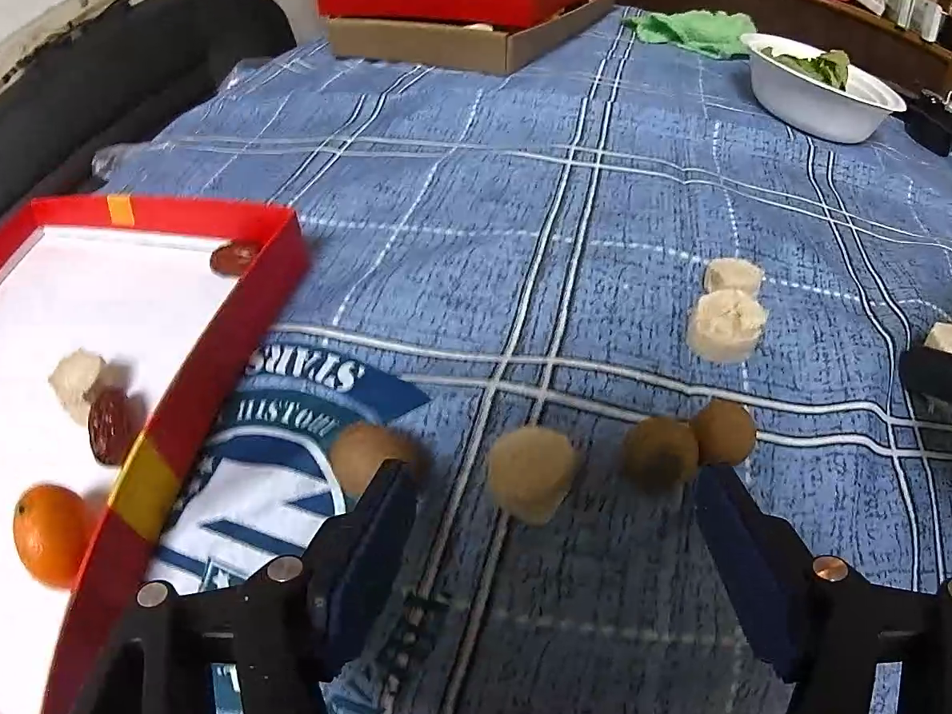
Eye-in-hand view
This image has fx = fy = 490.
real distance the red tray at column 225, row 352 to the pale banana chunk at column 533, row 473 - 11.5 cm
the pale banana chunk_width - 2.5 cm
